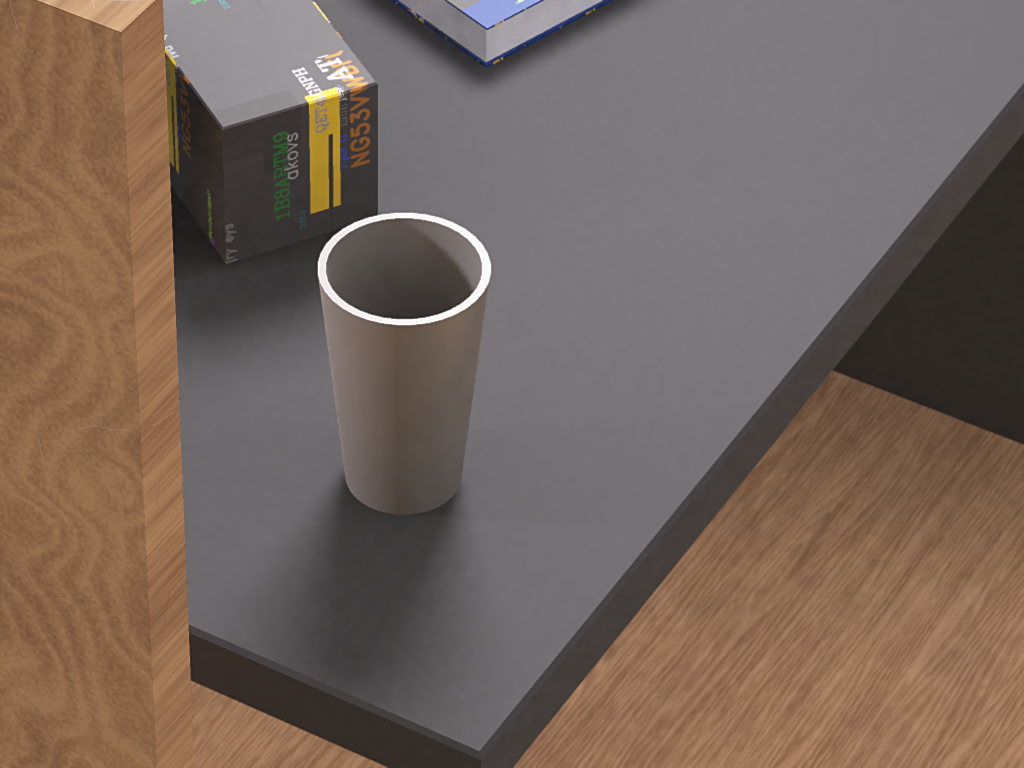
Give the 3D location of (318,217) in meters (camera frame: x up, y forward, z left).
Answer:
(0.069, 1.894, 0.080)

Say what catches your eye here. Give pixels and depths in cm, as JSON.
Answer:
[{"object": "cup", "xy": [403, 354], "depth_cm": 171.0}]

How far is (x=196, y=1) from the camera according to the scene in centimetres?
190.1

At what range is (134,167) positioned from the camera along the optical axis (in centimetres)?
124.8

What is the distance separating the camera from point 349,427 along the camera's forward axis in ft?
5.756

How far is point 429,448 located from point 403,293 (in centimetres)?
6.2

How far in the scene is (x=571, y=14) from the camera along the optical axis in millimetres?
2015

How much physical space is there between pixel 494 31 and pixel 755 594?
101.4 centimetres

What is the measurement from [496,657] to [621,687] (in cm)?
116.3

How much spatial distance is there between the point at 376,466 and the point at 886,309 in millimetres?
1323

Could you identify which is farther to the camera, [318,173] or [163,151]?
[318,173]

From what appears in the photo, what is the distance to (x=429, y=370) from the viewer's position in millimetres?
1719

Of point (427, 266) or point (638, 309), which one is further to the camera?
point (638, 309)

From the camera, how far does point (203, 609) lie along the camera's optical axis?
5.695 ft

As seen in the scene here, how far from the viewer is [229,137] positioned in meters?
1.843

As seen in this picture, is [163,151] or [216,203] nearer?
[163,151]

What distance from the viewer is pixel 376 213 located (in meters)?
1.909

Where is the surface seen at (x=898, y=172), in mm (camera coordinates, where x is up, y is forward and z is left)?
(90, 1940, -164)
